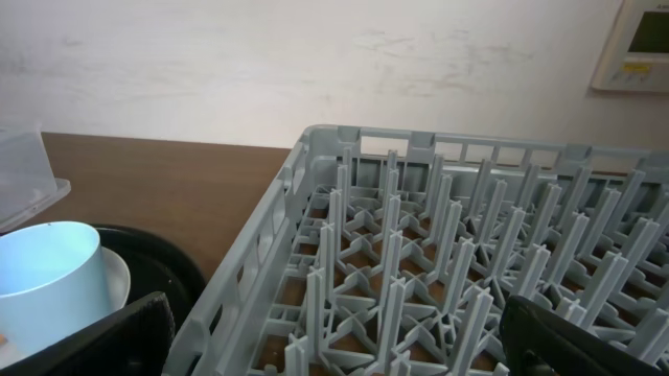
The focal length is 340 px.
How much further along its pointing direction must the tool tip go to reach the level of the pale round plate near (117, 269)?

17.8 cm

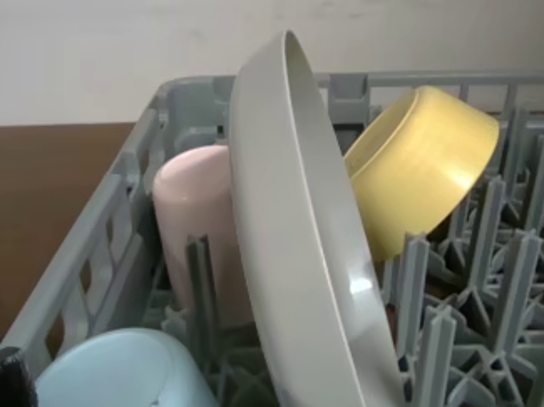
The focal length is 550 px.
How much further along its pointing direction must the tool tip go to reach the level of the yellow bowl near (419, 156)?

20.6 cm

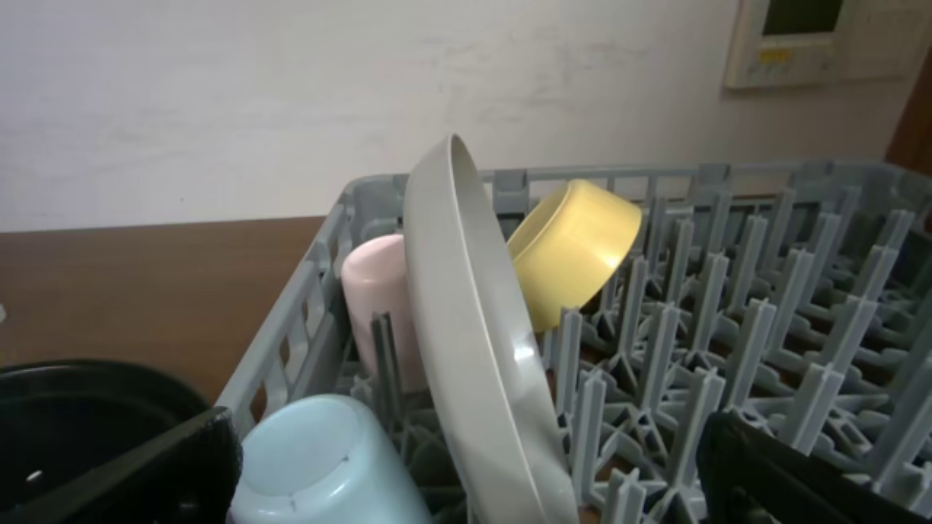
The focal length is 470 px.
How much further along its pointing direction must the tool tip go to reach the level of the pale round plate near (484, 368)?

3.0 cm

